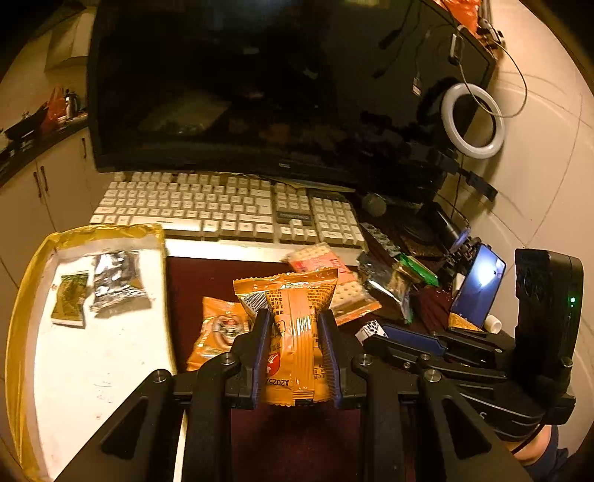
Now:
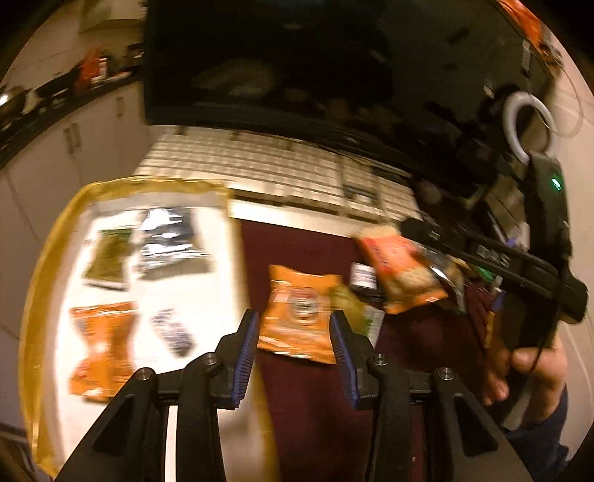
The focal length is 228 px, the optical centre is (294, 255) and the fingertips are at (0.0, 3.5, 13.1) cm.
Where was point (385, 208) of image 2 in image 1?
[320, 228]
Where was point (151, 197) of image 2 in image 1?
[101, 244]
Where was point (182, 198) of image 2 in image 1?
[126, 243]
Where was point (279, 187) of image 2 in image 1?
[212, 223]
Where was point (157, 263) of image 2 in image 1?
[107, 303]
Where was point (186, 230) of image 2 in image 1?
[128, 272]
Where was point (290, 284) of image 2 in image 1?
[219, 314]
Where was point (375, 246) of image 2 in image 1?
[302, 267]
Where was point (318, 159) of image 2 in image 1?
[250, 190]
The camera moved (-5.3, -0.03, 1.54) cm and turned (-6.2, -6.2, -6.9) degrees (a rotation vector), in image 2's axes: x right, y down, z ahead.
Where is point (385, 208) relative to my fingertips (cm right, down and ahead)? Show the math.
In image 1: (320, 228)
Lens distortion: too large to triangulate
Depth by eye ≈ 31.8 cm
Right of the camera ≈ 13.8 cm
Down from the camera ≈ -7.1 cm
Offset = (right, down, depth) - fingertips = (13.8, -7.1, 31.8) - (0.0, 3.5, 13.1) = (13.8, -10.6, 18.7) cm
Would closing now pinch that exact spot? no
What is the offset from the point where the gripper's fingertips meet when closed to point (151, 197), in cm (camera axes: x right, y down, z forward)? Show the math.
In image 1: (101, 244)
Lens distortion: too large to triangulate
Depth by eye ≈ 22.2 cm
Right of the camera ≈ -16.6 cm
Down from the camera ≈ -6.8 cm
Offset = (right, down, depth) - fingertips = (-16.6, -6.8, 22.2) - (0.0, 3.5, 13.1) = (-16.6, -10.3, 9.1) cm
Would closing now pinch that exact spot? no
